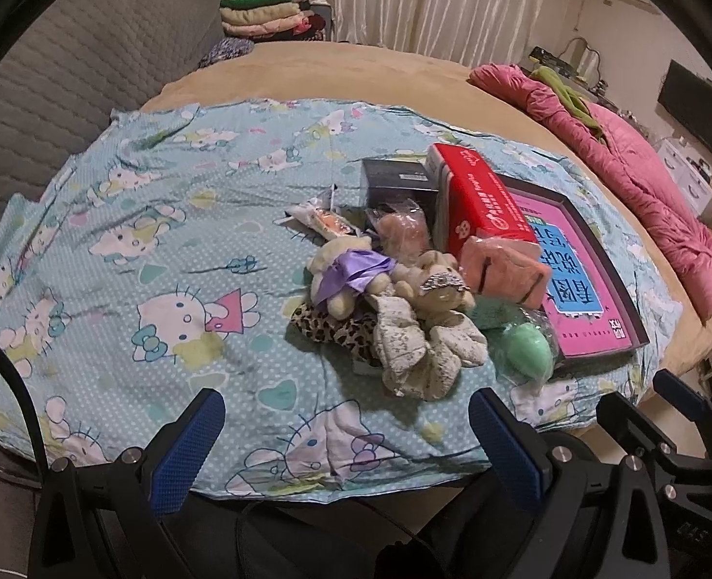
<question>From the point at (205,489), how far is the point at (220,95) in cm?</question>
<answer>78.7</answer>
<question>Determine whether the point at (328,481) is positioned farther from the camera than the point at (455,264). Reply YES or NO.</question>
<answer>NO</answer>
<question>How far from the camera would you say the point at (205,489) is in cm?</question>
<answer>16.6</answer>
<question>Find the real distance, not the image one, between the point at (328,481) and the point at (455,264). [cm]</question>
<answer>20.0</answer>
<question>What depth does the camera see the point at (294,125) at in cm?</question>
<answer>48.7</answer>
<question>Is it the case that the point at (412,177) lies farther from the camera than the point at (384,423)? Reply YES or NO.</question>
<answer>YES</answer>
<question>What's the camera depth reading for the point at (220,95) in cm?</question>
<answer>57.1</answer>
<question>I want to know how far the point at (384,423) is from the point at (294,125). [cm]</question>
<answer>51.2</answer>
